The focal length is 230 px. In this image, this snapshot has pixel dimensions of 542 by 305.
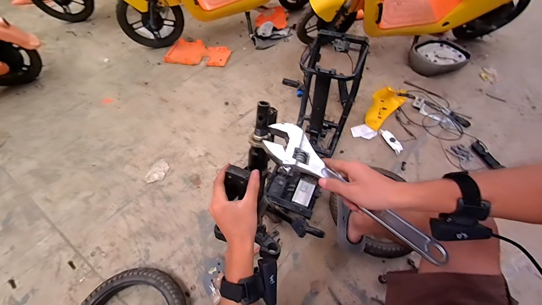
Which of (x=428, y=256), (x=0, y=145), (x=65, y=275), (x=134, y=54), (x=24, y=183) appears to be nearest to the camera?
(x=428, y=256)

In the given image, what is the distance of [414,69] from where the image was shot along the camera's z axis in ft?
5.163

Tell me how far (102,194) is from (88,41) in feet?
4.233

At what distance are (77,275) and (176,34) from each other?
4.883 ft

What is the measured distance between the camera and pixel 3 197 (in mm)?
998

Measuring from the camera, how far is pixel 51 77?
4.746 ft

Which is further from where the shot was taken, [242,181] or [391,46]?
[391,46]

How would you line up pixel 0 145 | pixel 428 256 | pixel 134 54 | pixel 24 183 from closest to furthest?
pixel 428 256 → pixel 24 183 → pixel 0 145 → pixel 134 54

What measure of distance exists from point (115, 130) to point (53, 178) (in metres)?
0.330

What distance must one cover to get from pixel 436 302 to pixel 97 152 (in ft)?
4.496

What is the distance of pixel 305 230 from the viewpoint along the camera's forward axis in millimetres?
640

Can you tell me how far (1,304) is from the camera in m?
0.762

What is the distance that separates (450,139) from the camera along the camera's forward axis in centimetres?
120.0

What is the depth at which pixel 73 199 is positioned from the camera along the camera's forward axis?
99.0 centimetres

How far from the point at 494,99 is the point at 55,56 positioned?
284.4 centimetres

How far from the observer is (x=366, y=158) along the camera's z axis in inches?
44.22

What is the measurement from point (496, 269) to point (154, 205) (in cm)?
105.6

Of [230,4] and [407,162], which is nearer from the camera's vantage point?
[407,162]

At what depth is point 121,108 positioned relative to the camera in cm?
127.4

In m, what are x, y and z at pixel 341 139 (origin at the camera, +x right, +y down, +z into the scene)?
(0.368, -0.070, 1.203)

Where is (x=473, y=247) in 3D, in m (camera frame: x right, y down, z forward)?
(0.391, 0.183, 0.445)

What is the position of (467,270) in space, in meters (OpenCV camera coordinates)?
(0.378, 0.227, 0.444)

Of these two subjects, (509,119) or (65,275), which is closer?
(65,275)
